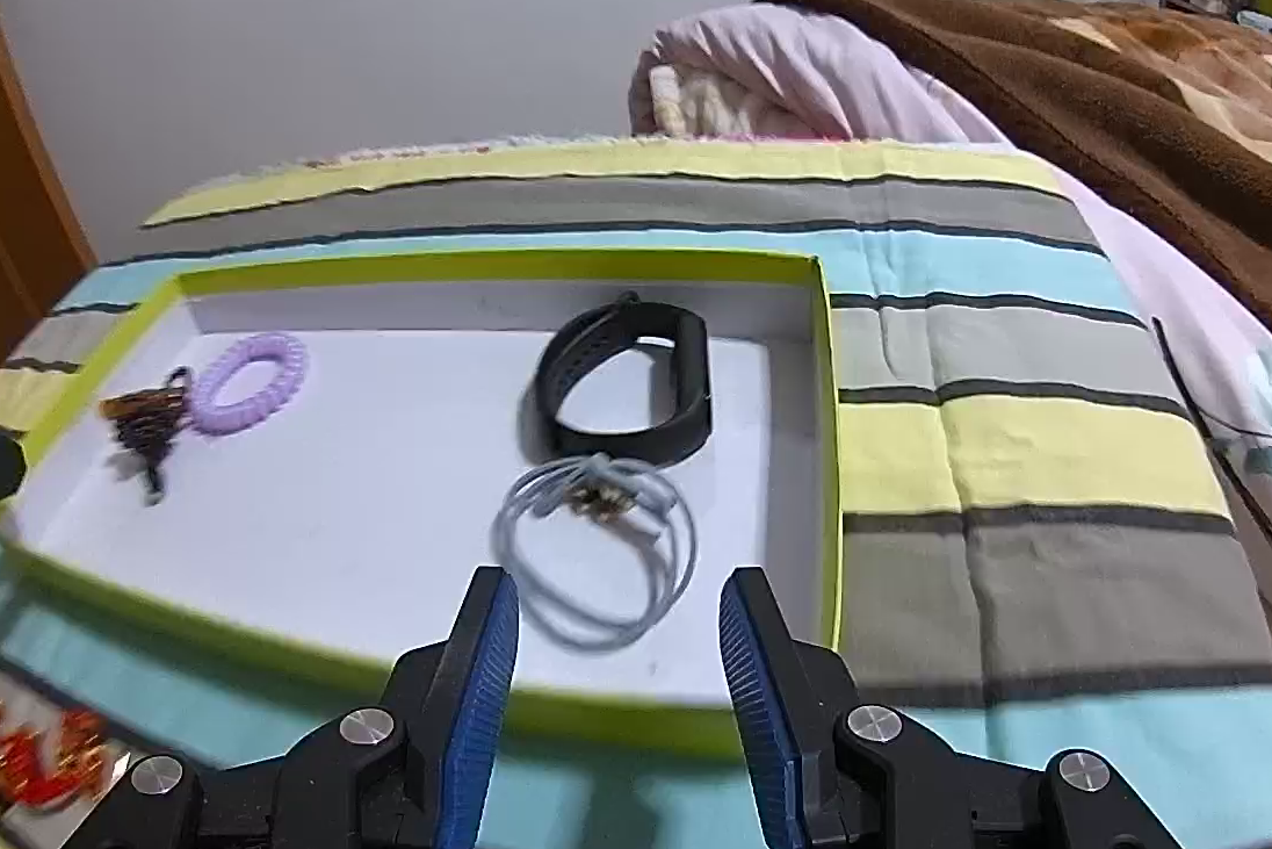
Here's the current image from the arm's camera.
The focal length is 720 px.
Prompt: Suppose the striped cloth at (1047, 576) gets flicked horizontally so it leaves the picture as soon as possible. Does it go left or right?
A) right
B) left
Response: A) right

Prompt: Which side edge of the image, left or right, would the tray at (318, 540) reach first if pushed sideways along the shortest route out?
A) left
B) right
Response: A) left

